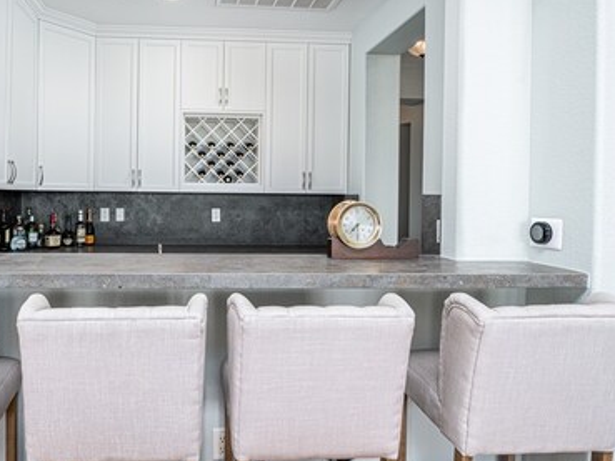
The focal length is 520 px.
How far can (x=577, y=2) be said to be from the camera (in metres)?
1.80

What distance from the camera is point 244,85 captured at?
3.60m

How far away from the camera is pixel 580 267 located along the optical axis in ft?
5.93

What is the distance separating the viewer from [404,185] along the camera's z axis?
5.79 metres

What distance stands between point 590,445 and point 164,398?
3.56ft

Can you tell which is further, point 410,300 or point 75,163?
point 75,163

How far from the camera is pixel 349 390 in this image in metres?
1.28

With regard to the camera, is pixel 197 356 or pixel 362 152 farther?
pixel 362 152

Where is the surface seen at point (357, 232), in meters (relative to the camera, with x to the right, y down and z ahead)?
(0.16, 0.00, 1.88)

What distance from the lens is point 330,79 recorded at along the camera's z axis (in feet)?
12.3

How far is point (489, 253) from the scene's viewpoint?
201 centimetres

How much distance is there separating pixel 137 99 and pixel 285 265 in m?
2.35

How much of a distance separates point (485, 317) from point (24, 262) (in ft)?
4.33

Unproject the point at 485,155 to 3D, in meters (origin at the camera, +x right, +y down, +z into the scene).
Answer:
(0.62, -0.27, 1.99)

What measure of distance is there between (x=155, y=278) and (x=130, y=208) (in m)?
2.57

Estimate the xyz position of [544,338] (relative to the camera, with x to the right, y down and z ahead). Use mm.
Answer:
(542, 253, 1355)

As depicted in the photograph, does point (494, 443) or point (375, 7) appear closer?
point (494, 443)

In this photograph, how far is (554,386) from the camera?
1401mm

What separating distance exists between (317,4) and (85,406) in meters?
2.71

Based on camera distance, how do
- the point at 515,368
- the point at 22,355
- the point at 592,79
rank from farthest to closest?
1. the point at 592,79
2. the point at 515,368
3. the point at 22,355

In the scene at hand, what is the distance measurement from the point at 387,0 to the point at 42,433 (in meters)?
2.83

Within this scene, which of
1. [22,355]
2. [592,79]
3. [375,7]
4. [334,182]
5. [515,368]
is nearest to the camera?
[22,355]

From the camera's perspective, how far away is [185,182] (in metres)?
3.58
